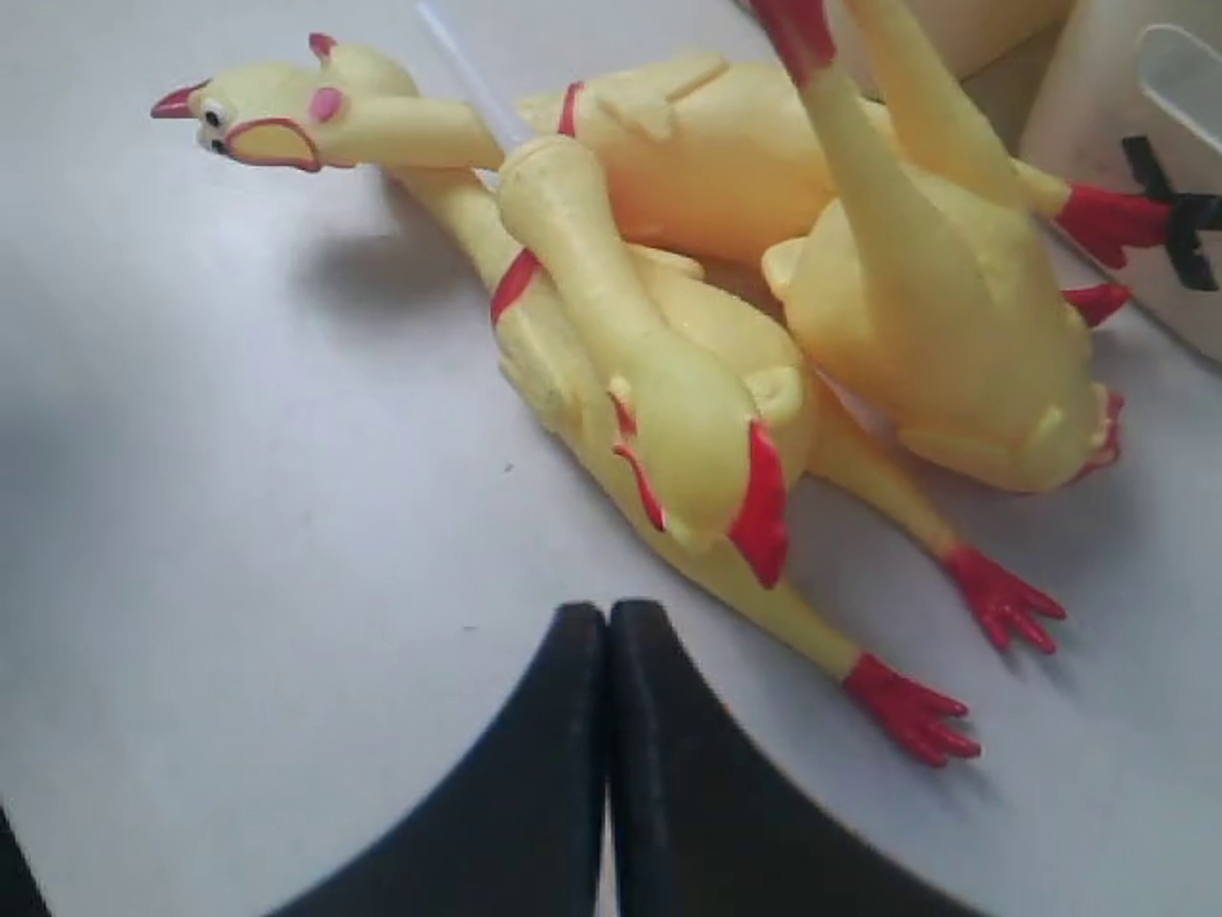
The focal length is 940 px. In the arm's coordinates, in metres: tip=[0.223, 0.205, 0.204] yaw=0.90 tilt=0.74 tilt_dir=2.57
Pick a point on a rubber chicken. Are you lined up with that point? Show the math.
Rubber chicken: at (562, 335)
Spot straight below the gripper: (644, 747)
Gap right in the picture ≈ -0.027 m
Gap up in the picture ≈ 0.133 m
Picture right, in the arm's axes = (cos(yaw), sin(yaw)) = (cos(0.90), sin(0.90)) = (0.622, 0.783)
Picture up, in the arm's axes = (-sin(yaw), cos(yaw)) = (-0.783, 0.622)
Move = gap right × picture right + gap up × picture up = -0.027 × (0.622, 0.783) + 0.133 × (-0.783, 0.622) = (-0.121, 0.062) m
Goal = tip + move = (0.223, 0.205) + (-0.121, 0.062) = (0.102, 0.267) m
Length of the move = √((-0.121)² + 0.062²) = 0.136 m
Lined up (within 0.02 m)? 0.136 ≥ 0.02, so no
